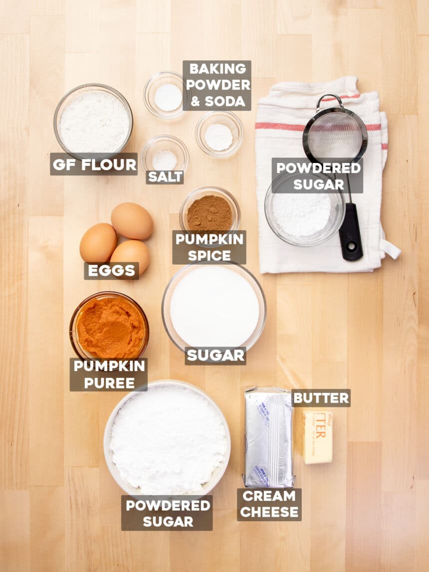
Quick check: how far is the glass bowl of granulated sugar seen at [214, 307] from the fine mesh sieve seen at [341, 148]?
9.7 inches
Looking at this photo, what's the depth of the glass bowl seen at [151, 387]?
24.7 inches
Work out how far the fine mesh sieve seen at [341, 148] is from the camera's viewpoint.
25.3 inches
